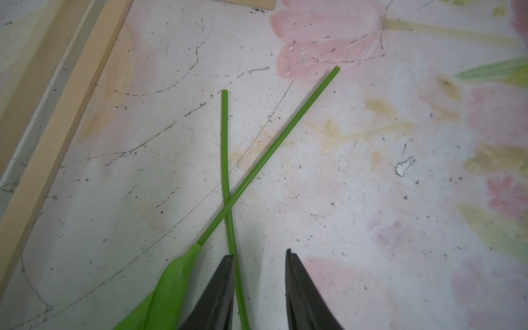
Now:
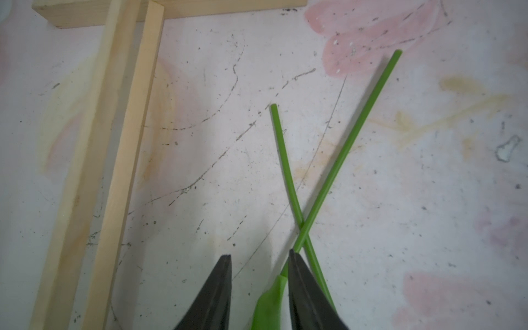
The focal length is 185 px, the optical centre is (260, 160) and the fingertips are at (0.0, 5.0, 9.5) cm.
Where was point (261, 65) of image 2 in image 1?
[222, 53]
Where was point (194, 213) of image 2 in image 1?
[129, 177]
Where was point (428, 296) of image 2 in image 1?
[320, 278]
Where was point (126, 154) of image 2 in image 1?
[68, 106]
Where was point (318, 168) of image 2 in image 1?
[253, 155]
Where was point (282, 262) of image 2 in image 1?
[201, 234]
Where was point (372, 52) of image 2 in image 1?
[319, 64]
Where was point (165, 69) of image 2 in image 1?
[129, 35]
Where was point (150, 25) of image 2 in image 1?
out of view
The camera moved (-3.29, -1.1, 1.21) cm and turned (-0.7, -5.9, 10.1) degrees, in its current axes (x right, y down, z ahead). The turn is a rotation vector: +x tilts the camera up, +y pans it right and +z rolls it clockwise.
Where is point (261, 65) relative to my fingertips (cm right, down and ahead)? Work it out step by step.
Match in image 1: (222, 53)
Lens distortion: small
Corrected for the turn = (222, 53) rotated by (0.7, 5.9, -10.1) degrees = (223, 59)
Parallax in x = 223 − 261 = -38 px
Pixels from centre = 223 − 260 = -37 px
Depth = (focal length × move right − pixels from centre × move ahead) / parallax = (185 × (-3.29) − (-37) × 1.21) / (-38) = (-608.65 − (-44.77)) / (-38) = -563.88 / (-38) = 14.8 cm
Right of the camera ≈ 0.1 cm
Down from the camera ≈ -7.1 cm
Offset = (right, down, depth) − fingertips = (0.1, -7.1, 14.8) − (0.0, 5.0, 9.5) = (0.1, -12.1, 5.3) cm
Would closing now pinch that exact spot? no
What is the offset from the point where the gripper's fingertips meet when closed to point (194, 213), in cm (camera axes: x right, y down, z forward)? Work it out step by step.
Match in image 1: (129, 177)
Lens distortion: small
Corrected for the turn = (129, 177) rotated by (0.7, 5.9, -10.1) degrees = (160, 193)
Parallax in x = 160 − 194 = -34 px
Pixels from centre = 160 − 260 = -100 px
Depth = (focal length × move right − pixels from centre × move ahead) / parallax = (185 × (-3.29) − (-100) × 1.21) / (-34) = (-608.65 − (-121)) / (-34) = -487.65 / (-34) = 14.3 cm
Right of the camera ≈ -5.1 cm
Down from the camera ≈ 3.9 cm
Offset = (right, down, depth) − fingertips = (-5.1, 3.9, 14.3) − (0.0, 5.0, 9.5) = (-5.1, -1.1, 4.8) cm
Would closing now pinch that exact spot? no
